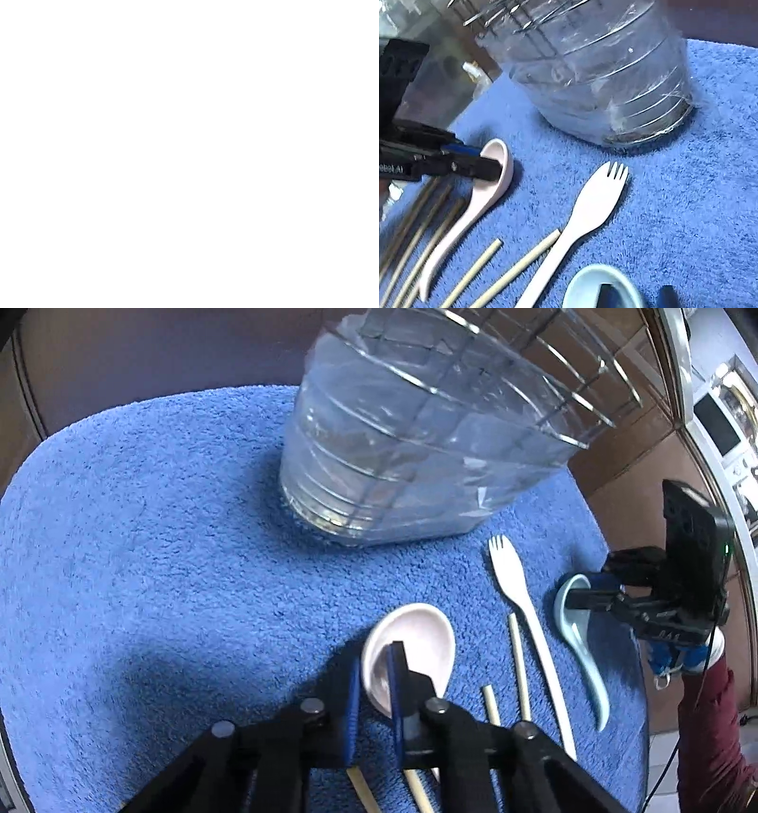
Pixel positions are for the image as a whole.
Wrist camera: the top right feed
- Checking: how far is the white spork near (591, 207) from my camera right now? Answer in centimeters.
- 16.7 centimeters
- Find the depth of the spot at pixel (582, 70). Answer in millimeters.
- 150 millimeters
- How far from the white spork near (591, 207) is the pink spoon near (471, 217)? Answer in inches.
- 4.5 inches
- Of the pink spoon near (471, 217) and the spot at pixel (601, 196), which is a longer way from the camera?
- the pink spoon near (471, 217)
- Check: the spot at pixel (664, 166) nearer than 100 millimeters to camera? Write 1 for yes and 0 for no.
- 0
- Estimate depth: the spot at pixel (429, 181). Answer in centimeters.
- 34.1 centimeters
